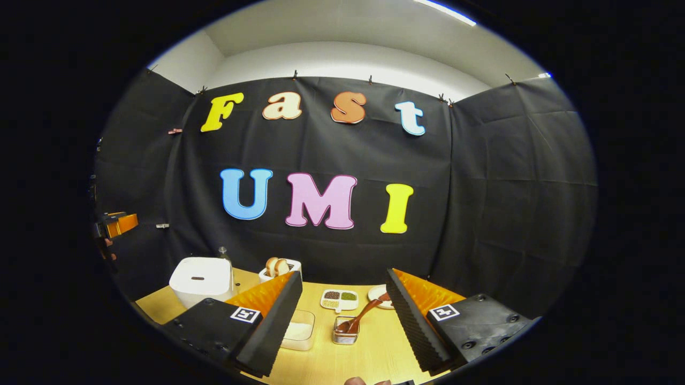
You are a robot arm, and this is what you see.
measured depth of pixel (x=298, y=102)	88 centimetres
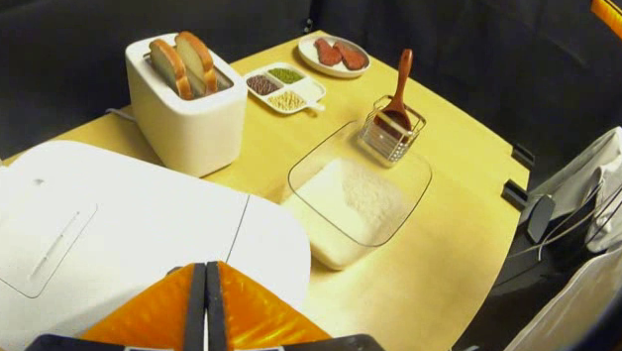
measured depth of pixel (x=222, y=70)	42 centimetres
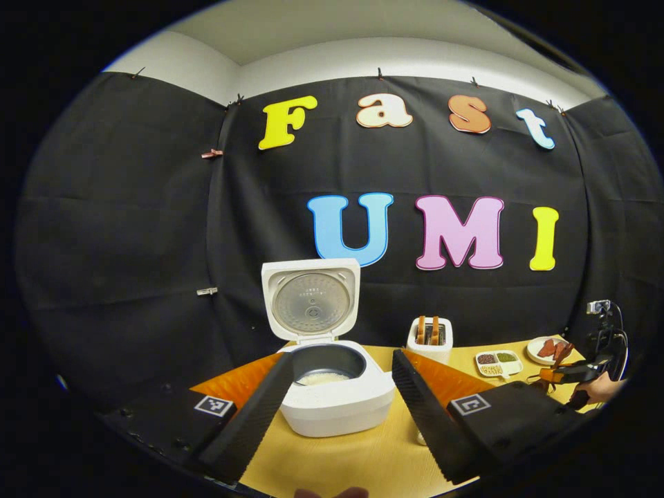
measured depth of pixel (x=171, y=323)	71 centimetres
